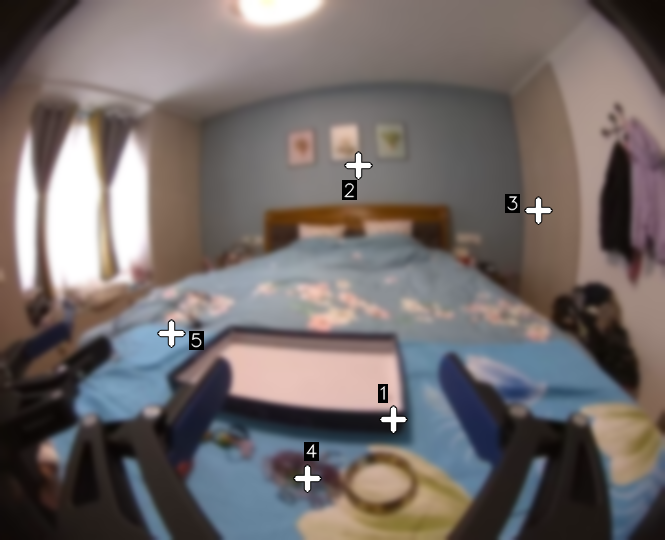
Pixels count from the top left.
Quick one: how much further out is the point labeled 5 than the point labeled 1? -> Roughly 24.0cm.
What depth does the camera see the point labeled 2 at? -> Roughly 224.0cm.
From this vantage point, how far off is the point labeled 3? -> Roughly 168.9cm.
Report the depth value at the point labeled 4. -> Roughly 17.4cm.
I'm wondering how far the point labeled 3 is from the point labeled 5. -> Roughly 264.0cm.
